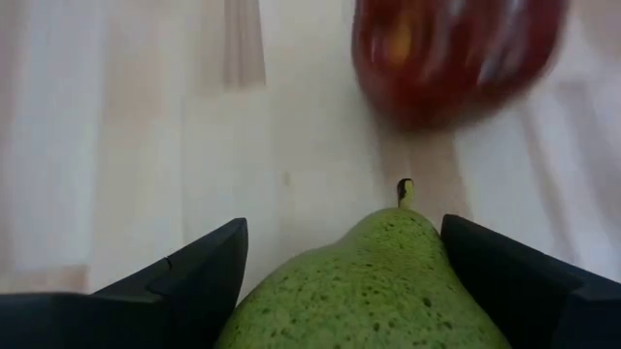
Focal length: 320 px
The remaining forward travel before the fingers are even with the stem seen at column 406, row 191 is 3.9 centimetres.
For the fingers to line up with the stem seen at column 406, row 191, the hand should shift 3.3 centimetres to the right.
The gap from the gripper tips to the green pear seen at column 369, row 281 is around 4.4 centimetres.
